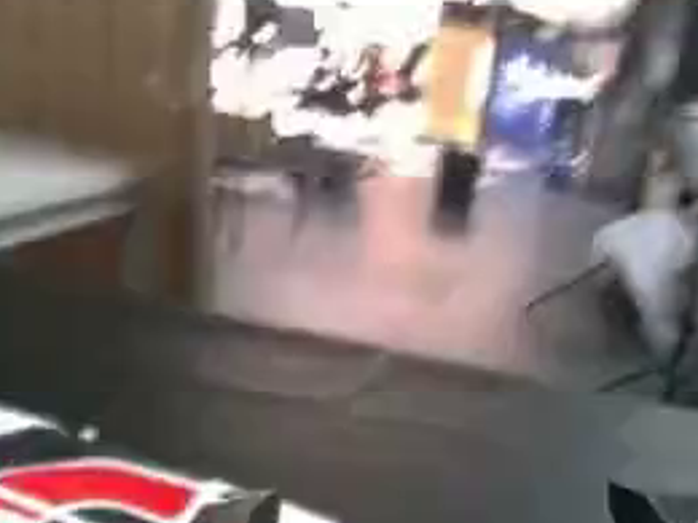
<question>Could you estimate how much farther pixel (634, 344) is from the camera than pixel (342, 505)?
(A) 2.88 metres (B) 6.27 metres</question>
<answer>A</answer>
<question>Which sits further from the lens, pixel (602, 312) or pixel (562, 363)?
(A) pixel (562, 363) (B) pixel (602, 312)</question>
<answer>B</answer>
<question>Depth of pixel (653, 76) from the viewer?
(A) 5.65 metres (B) 3.08 metres (C) 10.36 metres</question>
<answer>B</answer>
<question>From where this photo was taken, how far away is pixel (25, 285)?
(A) 1.31 metres (B) 0.67 metres (C) 2.57 metres (D) 5.05 metres</question>
<answer>B</answer>
<question>Where along the depth axis is pixel (127, 95), counting from the camera?
(A) 1.42 metres (B) 0.78 metres</question>
<answer>A</answer>
